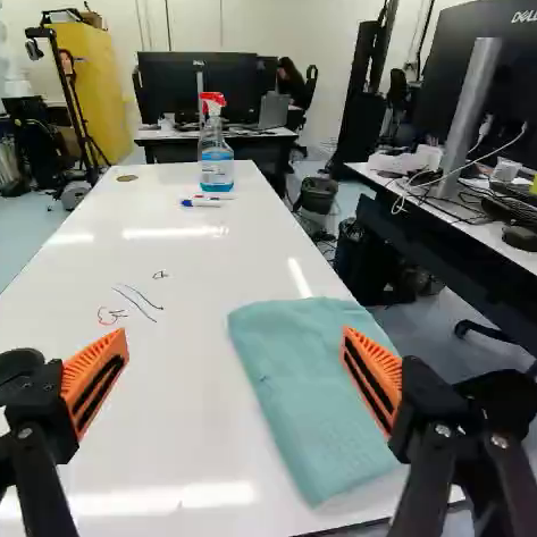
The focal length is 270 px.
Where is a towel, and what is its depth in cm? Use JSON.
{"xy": [305, 401], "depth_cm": 29.1}
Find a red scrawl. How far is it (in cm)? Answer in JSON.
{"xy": [110, 316], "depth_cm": 42.4}
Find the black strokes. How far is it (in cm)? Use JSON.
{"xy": [137, 302], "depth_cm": 45.1}
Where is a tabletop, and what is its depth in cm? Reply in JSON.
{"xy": [152, 401], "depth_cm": 31.0}
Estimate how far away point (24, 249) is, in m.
2.052
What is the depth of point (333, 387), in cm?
29.8
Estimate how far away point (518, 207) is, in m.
0.719
